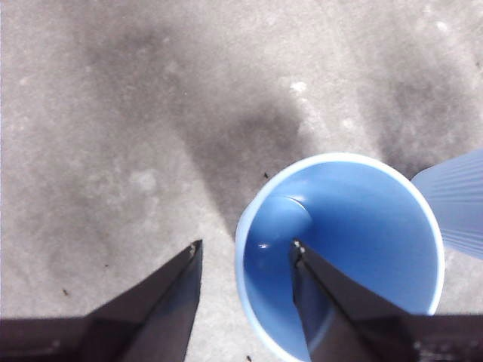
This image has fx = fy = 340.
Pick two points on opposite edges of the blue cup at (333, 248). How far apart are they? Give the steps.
Real size ~ 8.0 cm
Opposite edges: (237, 286), (431, 211)
Apparent size = sqrt((431 - 237)**2 + (286 - 211)**2) = 208 px
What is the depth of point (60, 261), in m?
0.215
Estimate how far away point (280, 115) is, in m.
0.243
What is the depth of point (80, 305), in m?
0.215
